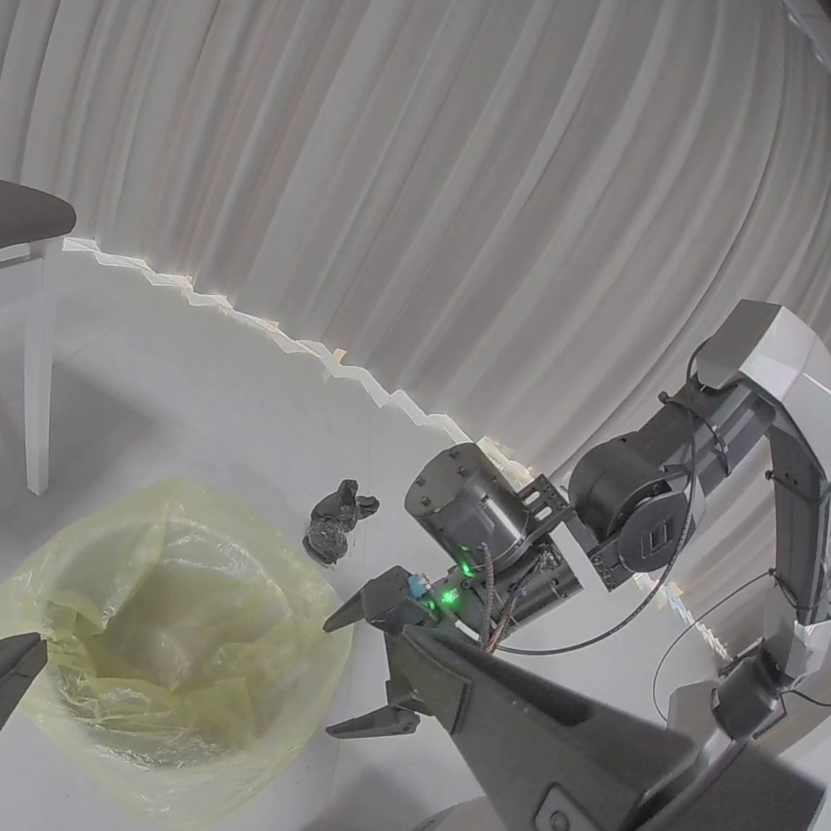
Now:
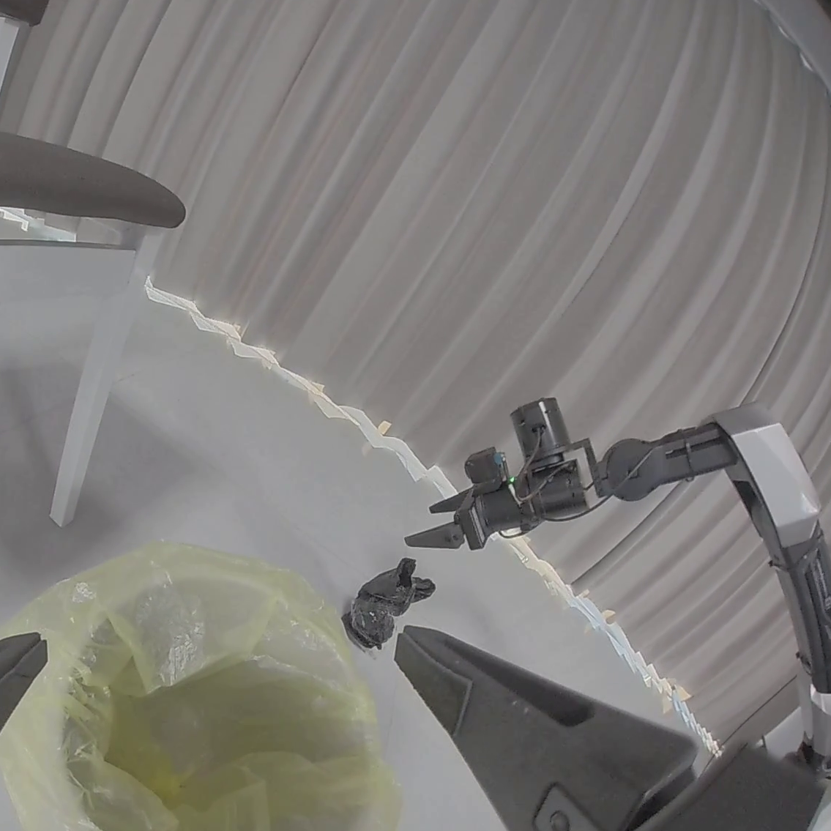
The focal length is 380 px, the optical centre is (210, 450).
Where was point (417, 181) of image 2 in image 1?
[344, 111]
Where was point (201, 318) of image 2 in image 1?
[153, 274]
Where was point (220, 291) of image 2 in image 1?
[167, 245]
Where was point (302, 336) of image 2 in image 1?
[251, 278]
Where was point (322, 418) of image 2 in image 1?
[280, 354]
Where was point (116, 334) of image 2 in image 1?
[46, 327]
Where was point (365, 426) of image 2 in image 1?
[325, 356]
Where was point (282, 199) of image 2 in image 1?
[213, 146]
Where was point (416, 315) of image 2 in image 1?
[359, 244]
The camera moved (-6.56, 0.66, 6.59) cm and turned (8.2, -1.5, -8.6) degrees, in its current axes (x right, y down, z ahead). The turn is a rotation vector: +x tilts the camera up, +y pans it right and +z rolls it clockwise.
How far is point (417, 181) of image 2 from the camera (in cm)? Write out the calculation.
Same point in image 1: (344, 111)
Lens distortion: too large to triangulate
Depth by eye: about 89.7 cm
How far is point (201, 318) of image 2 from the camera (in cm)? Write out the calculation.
Same point in image 1: (153, 274)
Lens distortion: too large to triangulate
Depth by eye: about 140.0 cm
